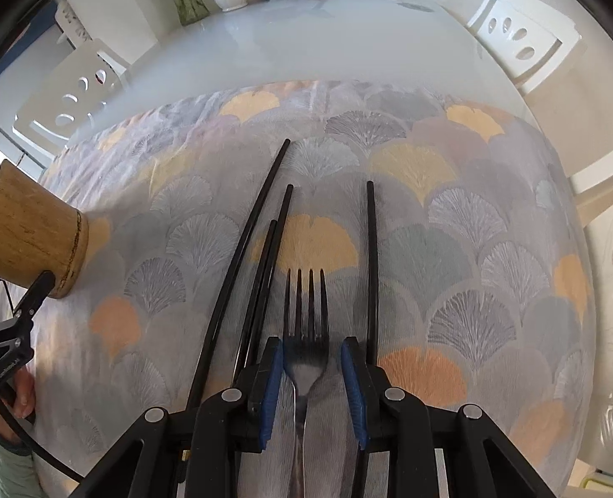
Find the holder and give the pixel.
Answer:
(29,234)

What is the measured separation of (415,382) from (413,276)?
0.055 m

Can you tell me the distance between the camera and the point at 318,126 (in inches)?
7.03

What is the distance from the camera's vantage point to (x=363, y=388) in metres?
0.074

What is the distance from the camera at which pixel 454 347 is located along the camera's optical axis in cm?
11.0

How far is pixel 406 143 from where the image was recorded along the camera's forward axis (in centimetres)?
16.3

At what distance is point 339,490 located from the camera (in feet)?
0.289

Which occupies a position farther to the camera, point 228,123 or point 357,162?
point 228,123

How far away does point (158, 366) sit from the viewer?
12.8 cm

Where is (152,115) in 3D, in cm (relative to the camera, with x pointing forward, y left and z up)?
(23.1, 17.5, 16.0)

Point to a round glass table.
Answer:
[306,45]

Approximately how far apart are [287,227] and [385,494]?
0.532 feet

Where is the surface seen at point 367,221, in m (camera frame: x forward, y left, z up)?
(0.144, -0.035, 0.016)

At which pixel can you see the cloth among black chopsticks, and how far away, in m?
(260, 251), 0.147 m

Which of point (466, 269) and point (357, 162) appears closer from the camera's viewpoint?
point (466, 269)

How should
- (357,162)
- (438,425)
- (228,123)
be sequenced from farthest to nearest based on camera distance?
(228,123) → (357,162) → (438,425)

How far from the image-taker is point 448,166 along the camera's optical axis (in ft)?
0.497

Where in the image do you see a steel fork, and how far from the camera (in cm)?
(306, 357), 11.9 cm

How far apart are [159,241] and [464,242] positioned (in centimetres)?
19.8

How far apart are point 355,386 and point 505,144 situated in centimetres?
21.5

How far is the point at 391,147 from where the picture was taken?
6.40 inches
